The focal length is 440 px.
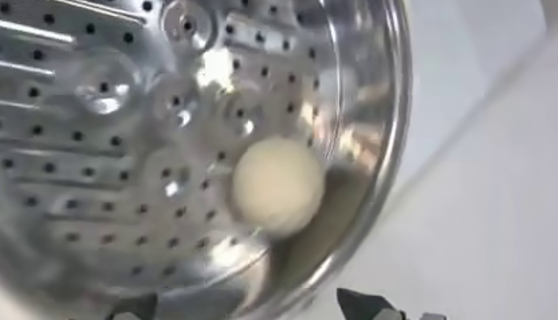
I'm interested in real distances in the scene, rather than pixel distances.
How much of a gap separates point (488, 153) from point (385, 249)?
0.200 m

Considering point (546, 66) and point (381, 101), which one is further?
point (546, 66)

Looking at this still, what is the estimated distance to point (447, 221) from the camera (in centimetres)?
57.7

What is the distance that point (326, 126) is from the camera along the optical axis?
1.159 ft

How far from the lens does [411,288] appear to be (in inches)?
20.59

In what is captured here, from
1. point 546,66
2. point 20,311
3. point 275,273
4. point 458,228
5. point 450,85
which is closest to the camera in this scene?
point 20,311

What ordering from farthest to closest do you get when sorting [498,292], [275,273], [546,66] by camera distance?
[546,66], [498,292], [275,273]

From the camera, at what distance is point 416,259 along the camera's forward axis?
0.554 m

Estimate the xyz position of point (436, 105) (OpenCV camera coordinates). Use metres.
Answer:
(0.211, -0.073, 0.634)

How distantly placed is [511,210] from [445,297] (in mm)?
137

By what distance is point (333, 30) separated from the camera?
33.4 centimetres

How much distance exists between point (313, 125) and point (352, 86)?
0.132ft

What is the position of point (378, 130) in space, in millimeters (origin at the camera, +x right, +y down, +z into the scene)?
(72, -21, 338)

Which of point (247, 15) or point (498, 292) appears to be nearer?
point (247, 15)

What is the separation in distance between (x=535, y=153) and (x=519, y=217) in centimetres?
11.2

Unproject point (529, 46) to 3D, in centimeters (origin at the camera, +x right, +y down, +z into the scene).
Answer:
(36.6, -16.5, 71.0)

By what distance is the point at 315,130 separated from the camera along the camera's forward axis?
35.3 cm

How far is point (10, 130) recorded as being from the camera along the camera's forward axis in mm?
257

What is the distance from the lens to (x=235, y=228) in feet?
1.099

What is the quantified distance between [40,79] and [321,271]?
22.4 cm

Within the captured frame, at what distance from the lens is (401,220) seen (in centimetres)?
61.8

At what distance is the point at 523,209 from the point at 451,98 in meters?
0.185

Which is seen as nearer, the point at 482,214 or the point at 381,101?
the point at 381,101
